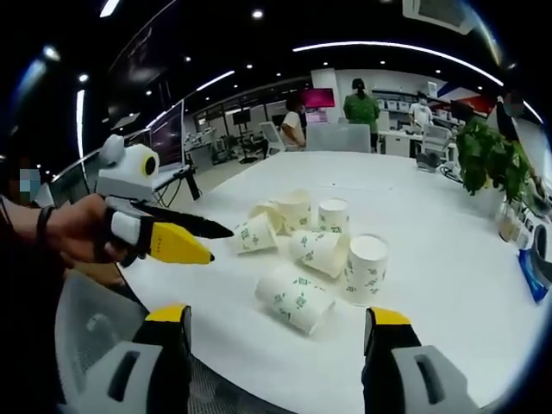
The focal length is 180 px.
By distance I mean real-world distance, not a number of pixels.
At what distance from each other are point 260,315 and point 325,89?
10.254 ft

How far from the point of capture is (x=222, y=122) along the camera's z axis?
4822mm

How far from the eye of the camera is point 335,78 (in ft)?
10.728

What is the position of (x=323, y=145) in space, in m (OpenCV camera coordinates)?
(0.310, -0.509, 1.111)

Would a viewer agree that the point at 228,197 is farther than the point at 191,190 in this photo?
No

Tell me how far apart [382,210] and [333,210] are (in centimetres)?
22.2

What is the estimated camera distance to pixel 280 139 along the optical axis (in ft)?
6.395

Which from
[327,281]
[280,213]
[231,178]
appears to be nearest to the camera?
[327,281]

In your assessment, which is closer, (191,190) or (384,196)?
(384,196)

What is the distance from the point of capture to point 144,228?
0.097 metres

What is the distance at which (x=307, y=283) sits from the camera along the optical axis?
0.699 ft

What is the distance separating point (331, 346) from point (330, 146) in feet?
3.780

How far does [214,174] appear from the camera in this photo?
3935 millimetres

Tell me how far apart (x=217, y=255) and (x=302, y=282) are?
0.756 feet

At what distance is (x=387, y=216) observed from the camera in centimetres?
39.4

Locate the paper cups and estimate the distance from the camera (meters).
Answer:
[298, 297], 0.198 meters

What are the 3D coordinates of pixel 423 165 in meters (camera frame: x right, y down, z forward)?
(0.720, -0.277, 0.645)

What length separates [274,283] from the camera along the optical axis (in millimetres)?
217
